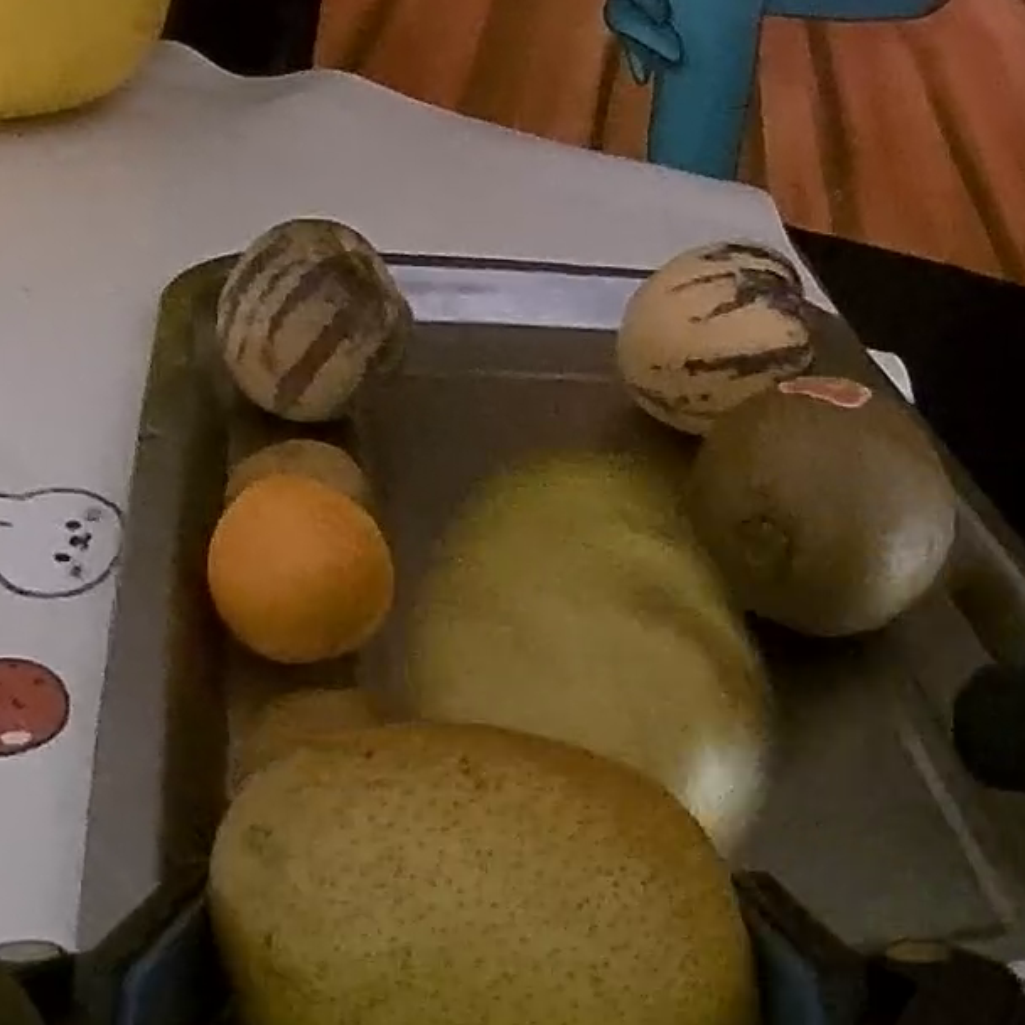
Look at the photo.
> If the arm drove the camera straight at either of the striped fruit at pixel (312, 309) or the big speckled yellow fruit at pixel (481, 941) at the same speed, which would leave less time to stop before impact? Format: JSON
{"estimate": "the big speckled yellow fruit"}
> If a second camera were placed far out along the first camera's view direction, facing back at it, which object would it see as more distant, the big speckled yellow fruit at pixel (481, 941) or the striped fruit at pixel (312, 309)? Format: JSON
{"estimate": "the big speckled yellow fruit"}
> In a horizontally flipped copy of this photo, which side of the striped fruit at pixel (312, 309) would the big speckled yellow fruit at pixel (481, 941) be on: right or left? Format: JSON
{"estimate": "left"}
> If a scanner read the photo column by column starting from the right, which would it reach first: the big speckled yellow fruit at pixel (481, 941) or the striped fruit at pixel (312, 309)? Format: JSON
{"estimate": "the big speckled yellow fruit"}
> To drag the yellow bowl at pixel (32, 5) toward the middle of the image, which side of it do you hold, right or left? Format: JSON
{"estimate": "right"}
> If an object sitting exactly at the photo's centre swapped places with the yellow bowl at pixel (32, 5), which way would that object move, left or right? Format: JSON
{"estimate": "left"}
